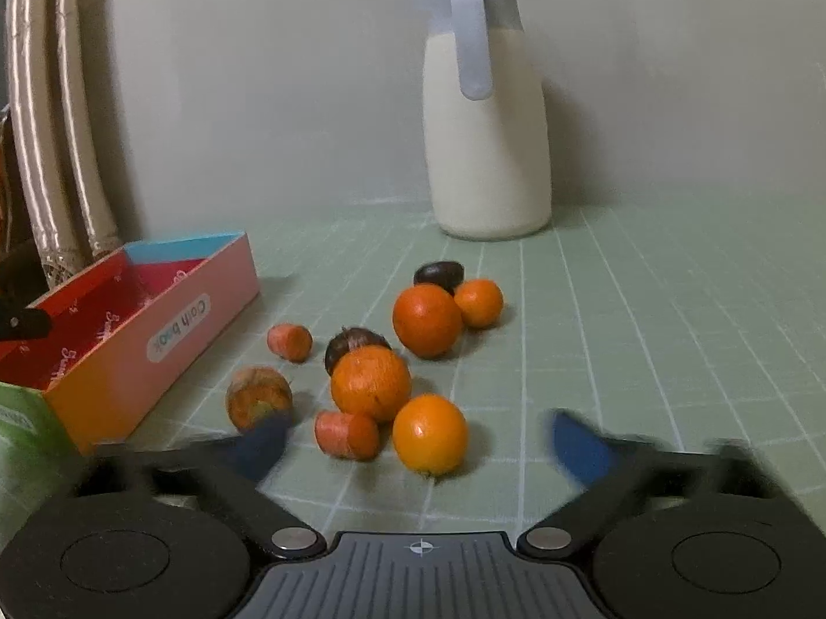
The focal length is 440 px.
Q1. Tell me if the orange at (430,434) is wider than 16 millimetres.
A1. Yes

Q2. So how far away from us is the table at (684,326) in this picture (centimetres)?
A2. 24.4 centimetres

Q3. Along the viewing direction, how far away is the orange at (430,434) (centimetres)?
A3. 16.4 centimetres

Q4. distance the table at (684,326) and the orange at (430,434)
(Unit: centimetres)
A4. 18.8 centimetres

